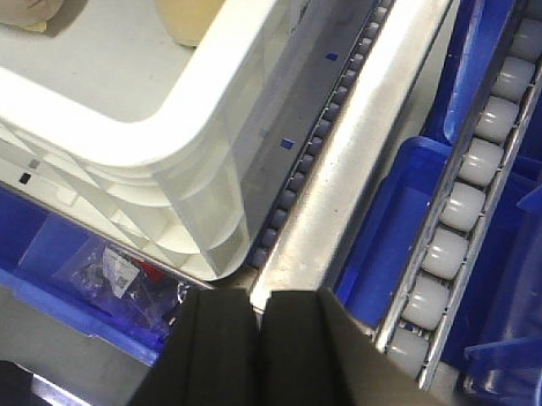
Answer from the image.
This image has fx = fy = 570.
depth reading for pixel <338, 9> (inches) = 15.6
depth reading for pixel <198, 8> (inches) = 13.8
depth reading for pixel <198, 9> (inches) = 13.9
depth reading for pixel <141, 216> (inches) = 10.2
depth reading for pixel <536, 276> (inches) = 13.4
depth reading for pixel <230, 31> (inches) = 7.2
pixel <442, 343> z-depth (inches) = 14.1
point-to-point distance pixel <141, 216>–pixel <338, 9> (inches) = 8.8
